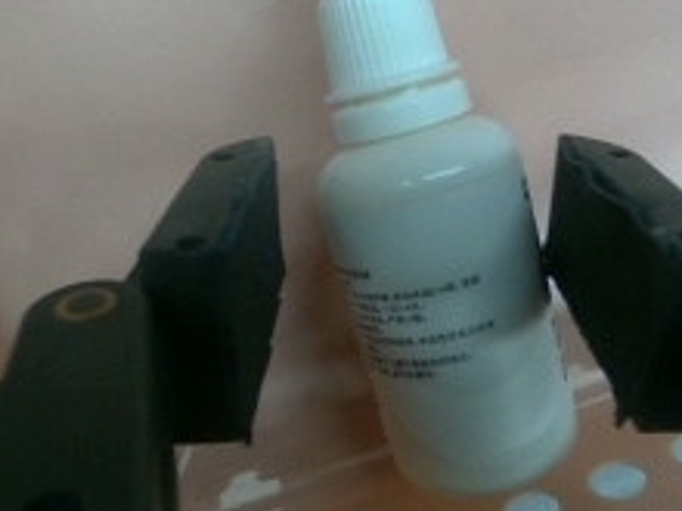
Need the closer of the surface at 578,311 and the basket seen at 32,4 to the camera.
The surface at 578,311 is closer.
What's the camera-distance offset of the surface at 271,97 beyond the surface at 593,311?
Roughly 3.0 cm.
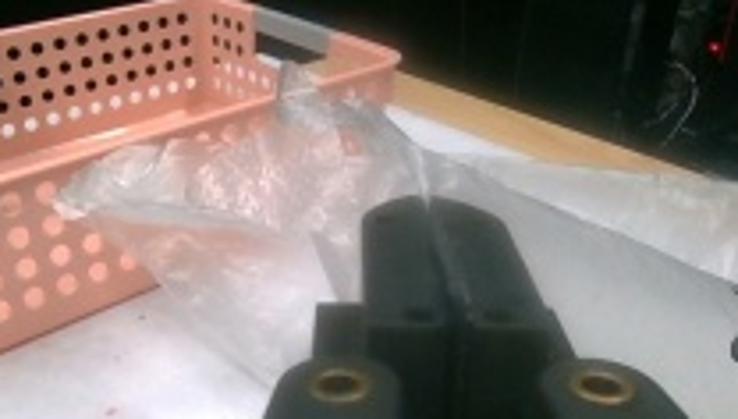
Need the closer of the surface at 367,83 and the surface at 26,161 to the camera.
The surface at 367,83 is closer.
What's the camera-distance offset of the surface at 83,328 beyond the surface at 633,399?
Roughly 27.4 cm.
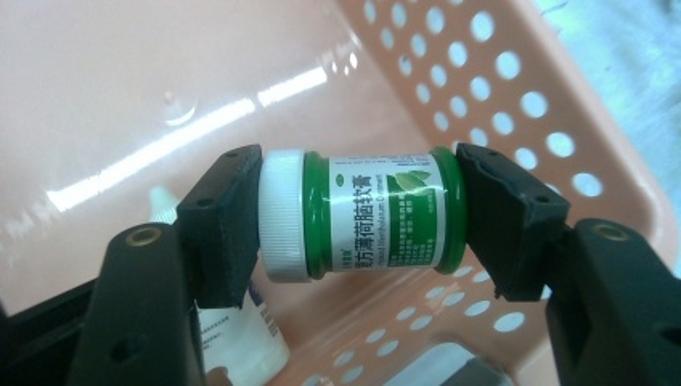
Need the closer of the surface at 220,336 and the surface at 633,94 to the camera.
The surface at 220,336 is closer.
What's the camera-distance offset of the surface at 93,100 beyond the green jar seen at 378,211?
Roughly 7.3 cm.
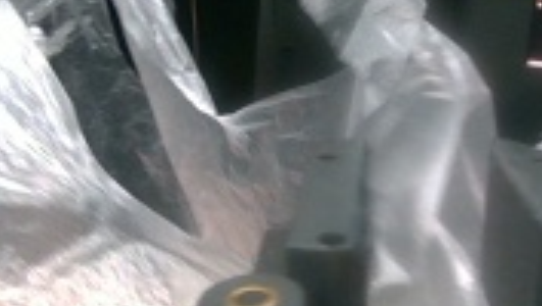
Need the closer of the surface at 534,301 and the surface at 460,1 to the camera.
The surface at 534,301 is closer.
